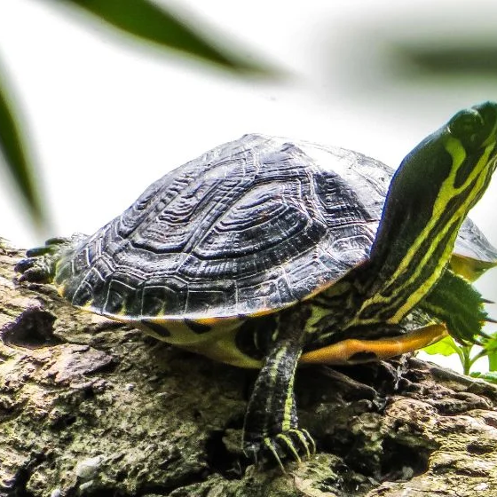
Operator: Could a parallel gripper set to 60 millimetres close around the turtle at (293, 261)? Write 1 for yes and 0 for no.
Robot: 0
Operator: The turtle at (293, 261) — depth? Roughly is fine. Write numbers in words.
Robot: Three hundred eighty-five millimetres
